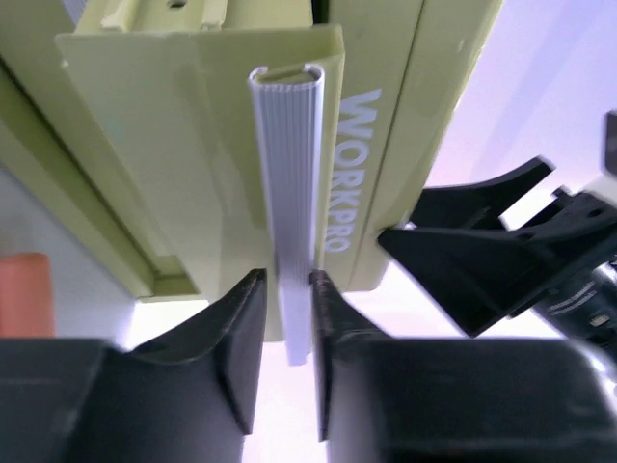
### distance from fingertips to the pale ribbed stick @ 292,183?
approx 6 centimetres

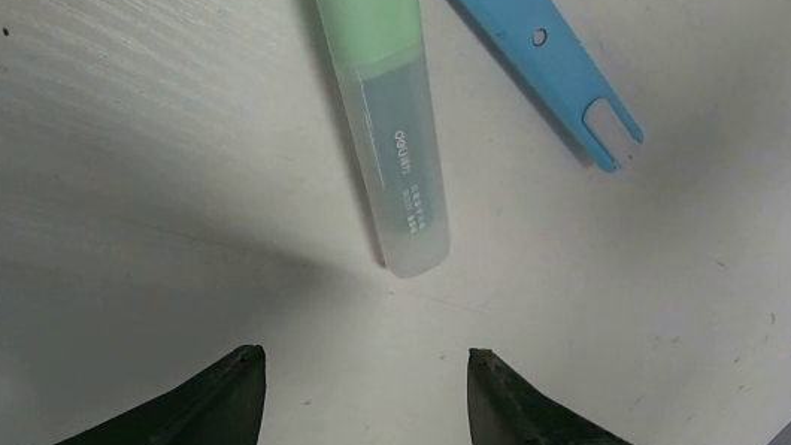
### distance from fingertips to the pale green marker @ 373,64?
approx 7 centimetres

